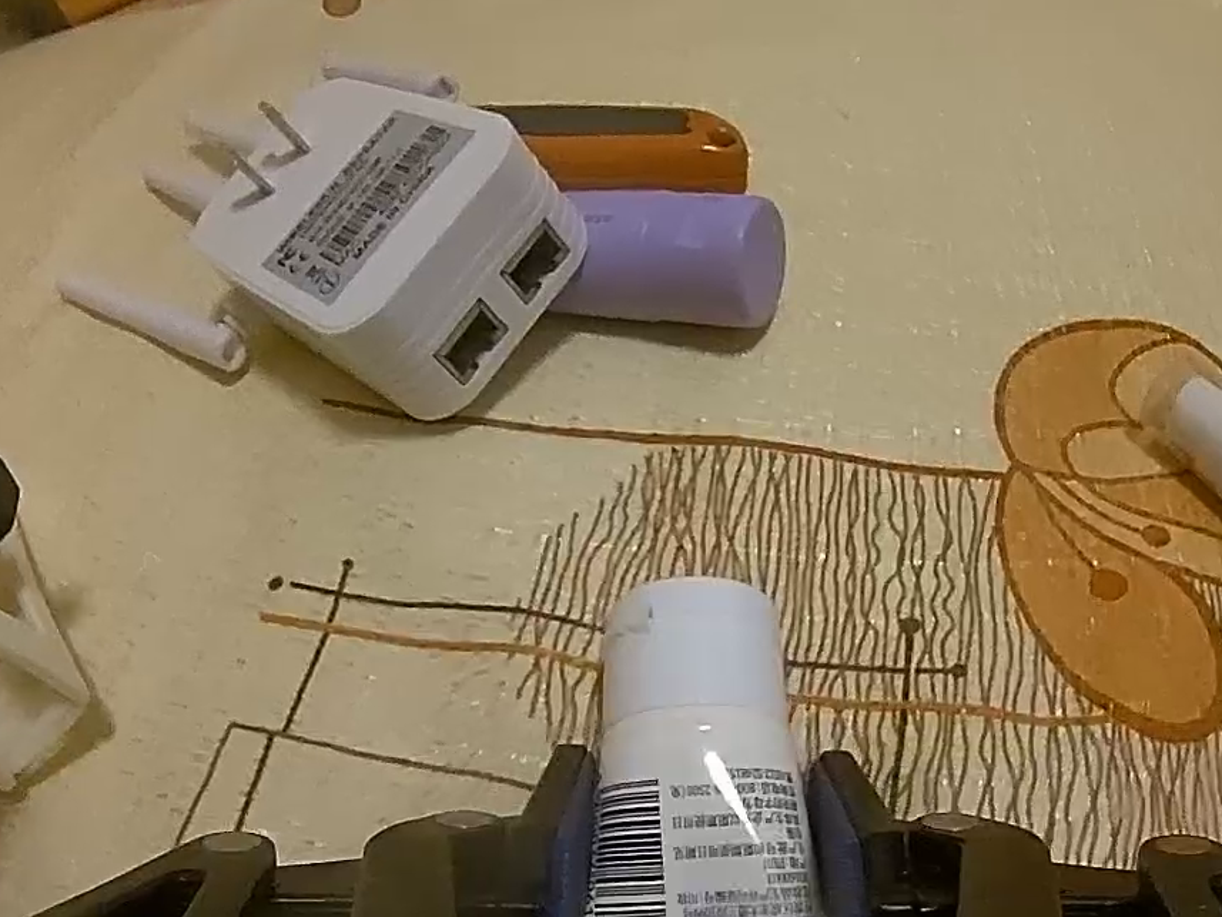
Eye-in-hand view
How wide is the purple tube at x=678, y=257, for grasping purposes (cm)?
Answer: about 2.8 centimeters
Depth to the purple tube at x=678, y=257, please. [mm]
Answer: about 217 millimeters
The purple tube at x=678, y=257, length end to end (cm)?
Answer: about 4.2 centimeters
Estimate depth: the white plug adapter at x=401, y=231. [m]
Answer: about 0.194 meters
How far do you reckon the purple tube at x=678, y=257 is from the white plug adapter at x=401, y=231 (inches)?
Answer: about 2.3 inches
